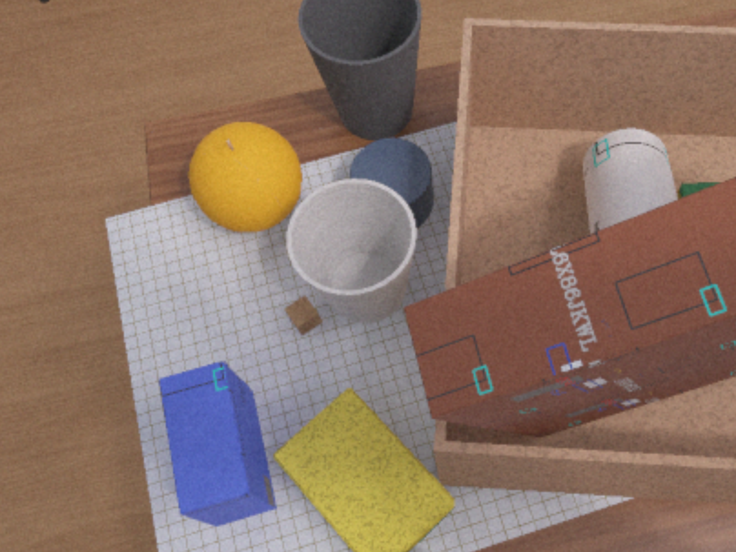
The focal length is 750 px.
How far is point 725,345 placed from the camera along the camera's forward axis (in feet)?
1.123

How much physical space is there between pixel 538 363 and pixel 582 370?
0.75 inches

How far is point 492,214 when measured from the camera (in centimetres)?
59.0

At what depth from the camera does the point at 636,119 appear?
23.22 inches

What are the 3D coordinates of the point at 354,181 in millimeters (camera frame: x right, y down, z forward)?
(-9, -64, 519)

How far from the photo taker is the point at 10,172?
1.782m

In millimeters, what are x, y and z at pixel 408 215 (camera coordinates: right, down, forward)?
(28, -40, 503)

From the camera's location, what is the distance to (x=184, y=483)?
46.1 centimetres

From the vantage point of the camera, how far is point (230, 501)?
18.13 inches

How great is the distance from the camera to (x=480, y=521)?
1.636ft

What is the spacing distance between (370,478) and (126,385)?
3.766ft

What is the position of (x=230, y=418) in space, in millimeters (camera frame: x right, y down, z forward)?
(-84, 88, 474)

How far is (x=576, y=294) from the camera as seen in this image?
1.057 feet

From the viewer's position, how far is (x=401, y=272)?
0.491 meters
